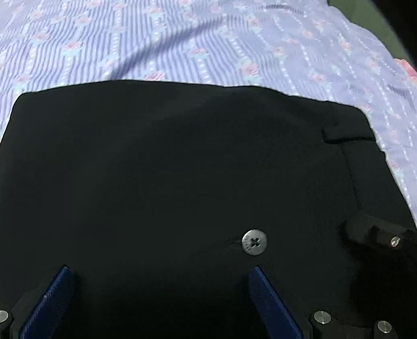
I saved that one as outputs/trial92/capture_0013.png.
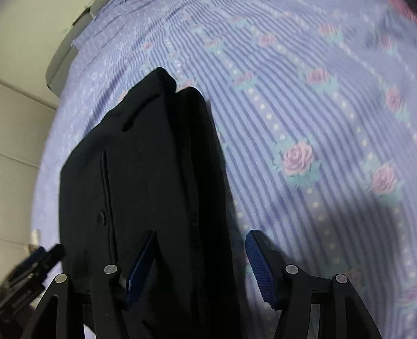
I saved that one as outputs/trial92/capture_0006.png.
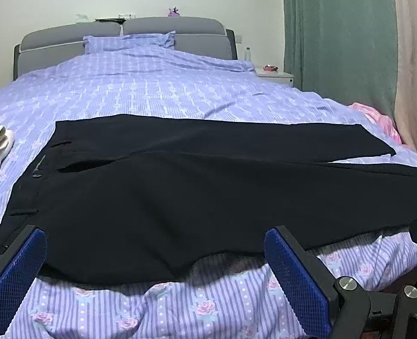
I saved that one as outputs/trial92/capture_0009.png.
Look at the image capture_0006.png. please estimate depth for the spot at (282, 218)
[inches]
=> 3.8 in
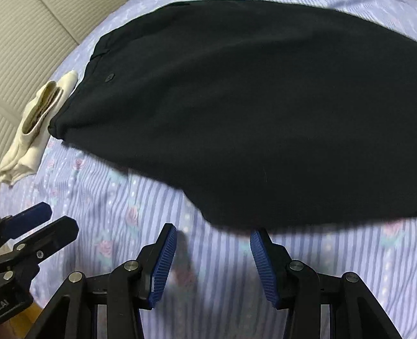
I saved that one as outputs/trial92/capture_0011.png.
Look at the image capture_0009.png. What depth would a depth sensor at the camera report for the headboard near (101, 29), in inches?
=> 72.4 in
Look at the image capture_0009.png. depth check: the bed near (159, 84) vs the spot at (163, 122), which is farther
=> the bed near (159, 84)
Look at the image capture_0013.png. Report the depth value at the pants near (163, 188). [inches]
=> 5.7 in
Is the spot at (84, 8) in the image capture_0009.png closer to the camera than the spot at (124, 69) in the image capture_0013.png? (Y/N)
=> N
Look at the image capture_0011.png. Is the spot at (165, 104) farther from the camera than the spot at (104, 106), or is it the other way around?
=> the spot at (104, 106)
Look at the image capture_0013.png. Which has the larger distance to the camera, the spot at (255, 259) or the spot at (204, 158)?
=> the spot at (204, 158)
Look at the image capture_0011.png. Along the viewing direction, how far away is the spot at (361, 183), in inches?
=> 3.8 in
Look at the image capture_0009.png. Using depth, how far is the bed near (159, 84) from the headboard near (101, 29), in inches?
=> 47.5 in
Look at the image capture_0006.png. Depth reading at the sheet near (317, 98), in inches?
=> 4.0 in
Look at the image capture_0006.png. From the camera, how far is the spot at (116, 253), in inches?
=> 5.5 in
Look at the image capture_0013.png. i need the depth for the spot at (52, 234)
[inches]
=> 4.7 in
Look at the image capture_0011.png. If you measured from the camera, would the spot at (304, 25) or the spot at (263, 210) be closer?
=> the spot at (263, 210)
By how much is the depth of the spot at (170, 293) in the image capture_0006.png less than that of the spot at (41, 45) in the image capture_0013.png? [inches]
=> 5.4 in
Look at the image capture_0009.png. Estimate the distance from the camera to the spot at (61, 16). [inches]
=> 70.5 in
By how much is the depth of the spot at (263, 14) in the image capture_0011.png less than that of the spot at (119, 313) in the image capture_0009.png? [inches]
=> 3.1 in
